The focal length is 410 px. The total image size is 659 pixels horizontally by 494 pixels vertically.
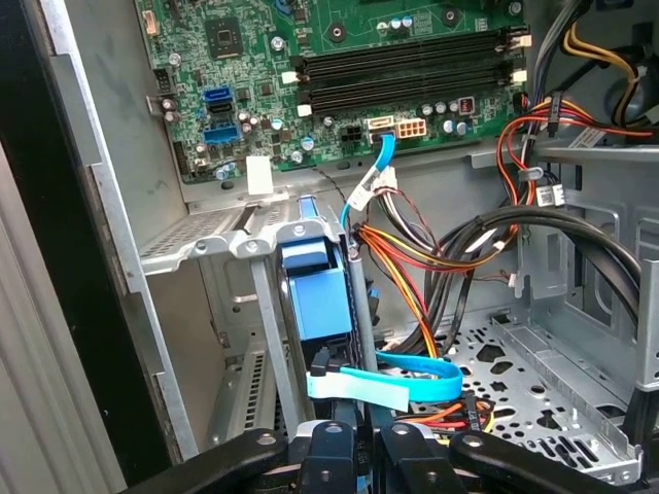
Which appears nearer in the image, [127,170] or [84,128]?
[84,128]

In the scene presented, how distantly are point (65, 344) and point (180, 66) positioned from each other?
9.18 inches

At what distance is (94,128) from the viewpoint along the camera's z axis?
5.02 inches

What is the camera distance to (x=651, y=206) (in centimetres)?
19.8

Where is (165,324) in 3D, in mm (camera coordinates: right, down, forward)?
(-87, 38, 215)

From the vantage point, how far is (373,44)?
10.55 inches

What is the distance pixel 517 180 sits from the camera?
301 mm

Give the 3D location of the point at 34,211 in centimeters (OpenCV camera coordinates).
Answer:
(-9.2, -1.3, 12.6)

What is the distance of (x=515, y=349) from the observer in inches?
11.67

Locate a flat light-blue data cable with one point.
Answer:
(383, 387)

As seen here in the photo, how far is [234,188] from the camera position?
292mm

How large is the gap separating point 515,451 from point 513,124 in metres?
0.227

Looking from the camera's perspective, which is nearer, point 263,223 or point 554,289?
point 263,223

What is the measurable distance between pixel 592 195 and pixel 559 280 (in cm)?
6.5

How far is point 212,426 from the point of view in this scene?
0.782 ft

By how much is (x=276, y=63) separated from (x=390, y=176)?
0.354 feet

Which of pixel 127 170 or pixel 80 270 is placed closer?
pixel 80 270

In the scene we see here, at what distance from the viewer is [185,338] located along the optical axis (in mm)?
240
